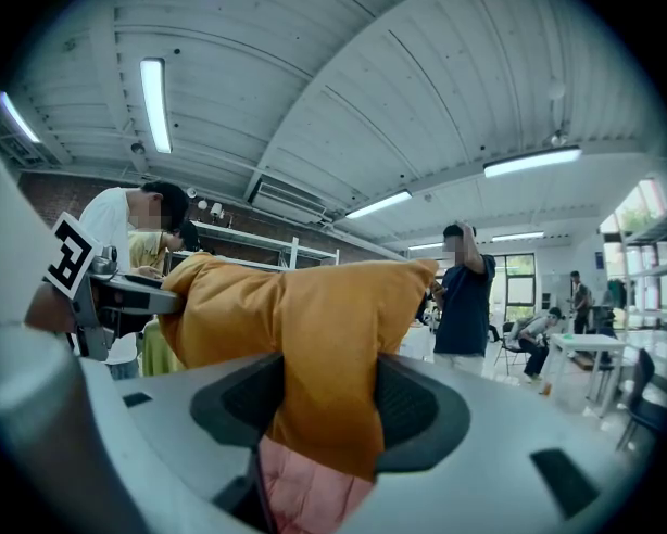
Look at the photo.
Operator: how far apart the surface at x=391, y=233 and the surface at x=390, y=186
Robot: It comes to 2.03 meters.
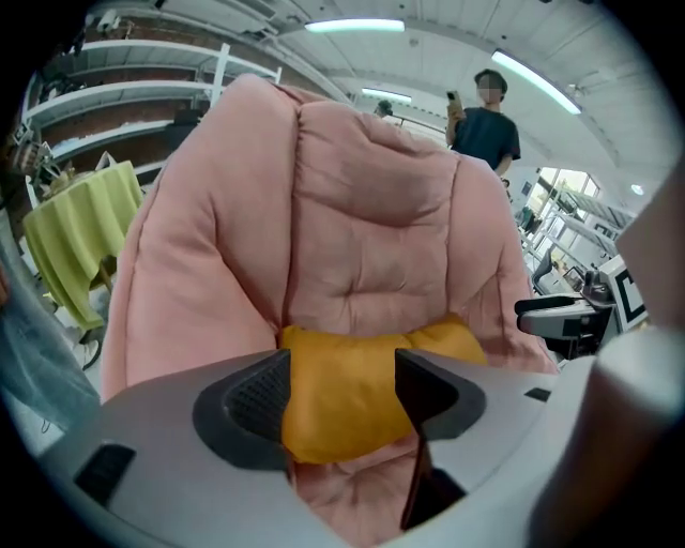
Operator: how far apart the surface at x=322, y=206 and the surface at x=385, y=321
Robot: It comes to 0.24 meters.
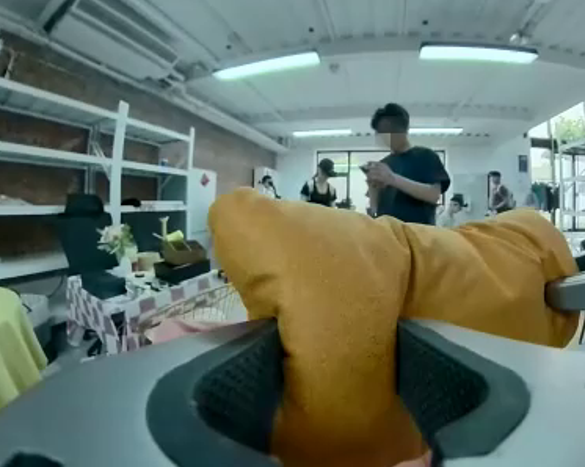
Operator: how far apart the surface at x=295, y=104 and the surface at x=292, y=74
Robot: It comes to 0.99 meters.
